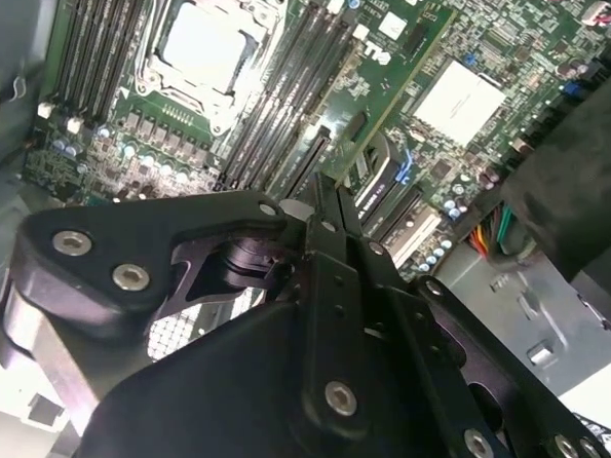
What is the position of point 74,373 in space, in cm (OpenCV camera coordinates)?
(-3.8, 2.4, 6.6)

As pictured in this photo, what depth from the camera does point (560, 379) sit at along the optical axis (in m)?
0.211

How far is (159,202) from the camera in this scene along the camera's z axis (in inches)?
3.76

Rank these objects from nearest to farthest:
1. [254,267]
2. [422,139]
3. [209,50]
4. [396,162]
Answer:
1. [254,267]
2. [396,162]
3. [209,50]
4. [422,139]

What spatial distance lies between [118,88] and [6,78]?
6.4 cm

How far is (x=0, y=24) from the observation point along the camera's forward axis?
214 mm

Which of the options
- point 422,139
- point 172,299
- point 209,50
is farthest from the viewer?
point 422,139

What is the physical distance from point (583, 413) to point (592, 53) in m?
0.211

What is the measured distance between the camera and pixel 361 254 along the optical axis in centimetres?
12.7

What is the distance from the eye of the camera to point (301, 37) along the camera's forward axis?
24.8 centimetres

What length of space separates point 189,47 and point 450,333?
227 millimetres

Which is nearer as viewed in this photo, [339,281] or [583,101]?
[339,281]

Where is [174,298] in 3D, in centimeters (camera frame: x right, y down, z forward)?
(-3.1, 1.6, 9.7)

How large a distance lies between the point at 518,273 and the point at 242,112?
212mm

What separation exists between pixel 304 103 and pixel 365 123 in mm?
44

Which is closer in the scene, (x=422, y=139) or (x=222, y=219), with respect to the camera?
(x=222, y=219)

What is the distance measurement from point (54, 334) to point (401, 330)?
6.9cm

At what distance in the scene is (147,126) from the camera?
281 millimetres

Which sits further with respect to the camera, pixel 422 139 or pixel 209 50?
pixel 422 139

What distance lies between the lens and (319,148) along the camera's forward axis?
28.4 centimetres

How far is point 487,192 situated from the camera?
0.297 metres

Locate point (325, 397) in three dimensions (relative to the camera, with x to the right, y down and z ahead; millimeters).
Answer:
(3, 27, 64)

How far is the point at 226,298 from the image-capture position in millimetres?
110
